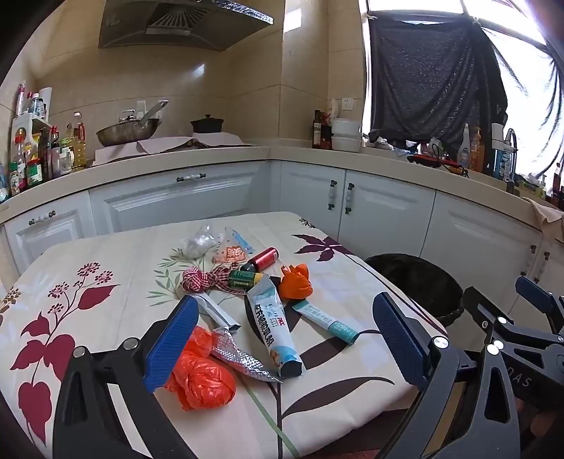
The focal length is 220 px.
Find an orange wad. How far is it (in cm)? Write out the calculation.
Position in the image: (296, 283)
Edges: (279, 284), (309, 280)
Apparent span = √((309 − 279)² + (284 − 280)²) = 30 px
Actual span ≈ 3.8 cm
Depth = focal length × actual span / apparent span = 220 × 3.8 / 30 = 27.9 cm
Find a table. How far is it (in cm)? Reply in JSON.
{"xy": [105, 255], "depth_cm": 33.9}
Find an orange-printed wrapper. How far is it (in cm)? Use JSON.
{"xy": [233, 250], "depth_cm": 37.1}
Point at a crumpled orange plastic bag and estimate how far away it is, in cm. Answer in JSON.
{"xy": [202, 374], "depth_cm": 12.9}
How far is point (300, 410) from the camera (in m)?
0.138
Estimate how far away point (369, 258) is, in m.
0.522
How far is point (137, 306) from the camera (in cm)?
23.1
